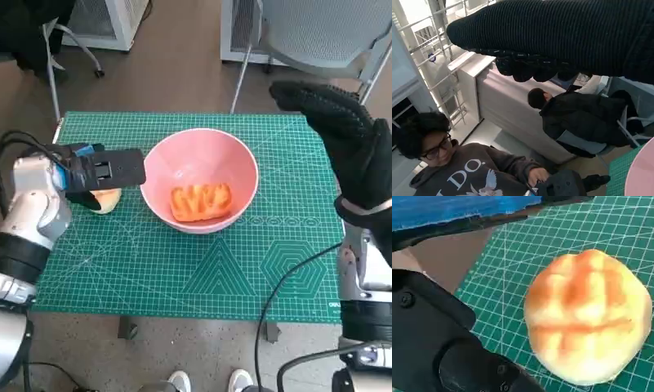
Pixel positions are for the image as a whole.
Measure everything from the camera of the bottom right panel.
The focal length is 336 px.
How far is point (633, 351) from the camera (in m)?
0.183
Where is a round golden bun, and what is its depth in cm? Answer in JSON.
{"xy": [587, 315], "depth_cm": 18.0}
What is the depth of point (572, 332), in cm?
18.1
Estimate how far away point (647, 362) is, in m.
0.196
